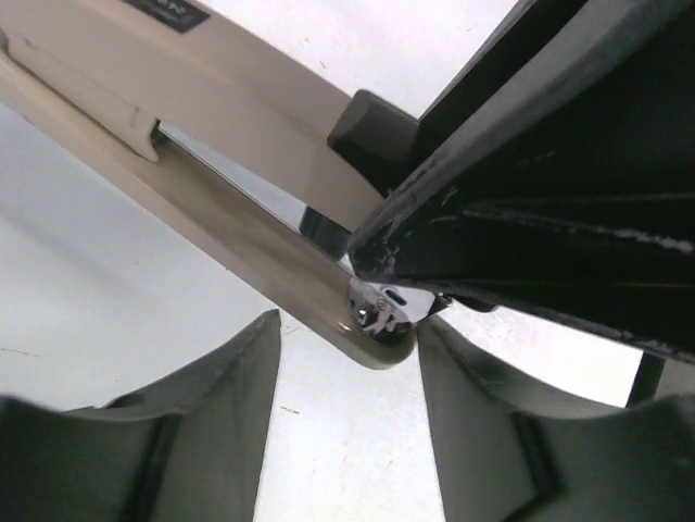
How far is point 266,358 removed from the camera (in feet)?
0.413

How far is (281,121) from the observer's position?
91mm

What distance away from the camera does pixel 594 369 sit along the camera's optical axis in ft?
0.974

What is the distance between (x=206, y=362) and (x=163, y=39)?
2.77 inches

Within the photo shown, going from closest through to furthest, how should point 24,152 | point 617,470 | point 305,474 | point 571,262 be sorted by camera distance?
point 617,470 < point 571,262 < point 24,152 < point 305,474

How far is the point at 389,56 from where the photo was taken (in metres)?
0.228

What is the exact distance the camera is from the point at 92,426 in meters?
0.045

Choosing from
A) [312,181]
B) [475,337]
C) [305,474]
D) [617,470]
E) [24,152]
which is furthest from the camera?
[475,337]

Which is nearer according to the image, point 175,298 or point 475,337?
point 175,298

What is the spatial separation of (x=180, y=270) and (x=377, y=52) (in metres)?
0.152

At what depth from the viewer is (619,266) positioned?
67 mm

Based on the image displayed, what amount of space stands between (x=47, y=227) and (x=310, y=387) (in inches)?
5.15

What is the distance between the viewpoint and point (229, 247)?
0.348 feet

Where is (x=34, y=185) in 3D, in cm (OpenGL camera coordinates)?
(-12.3, 3.2, -16.1)

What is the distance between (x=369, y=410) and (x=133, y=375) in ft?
0.374

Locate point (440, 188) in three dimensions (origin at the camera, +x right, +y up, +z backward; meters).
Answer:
(0.016, 0.014, -0.073)

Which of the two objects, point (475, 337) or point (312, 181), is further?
point (475, 337)

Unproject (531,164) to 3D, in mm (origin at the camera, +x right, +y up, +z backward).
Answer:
(27, 15, -61)

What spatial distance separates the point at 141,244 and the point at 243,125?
0.108 m

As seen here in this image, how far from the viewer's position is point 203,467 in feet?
0.247

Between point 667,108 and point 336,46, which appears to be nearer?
point 667,108

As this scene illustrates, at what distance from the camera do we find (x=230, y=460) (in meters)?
0.091

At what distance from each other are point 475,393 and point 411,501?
17.6 centimetres
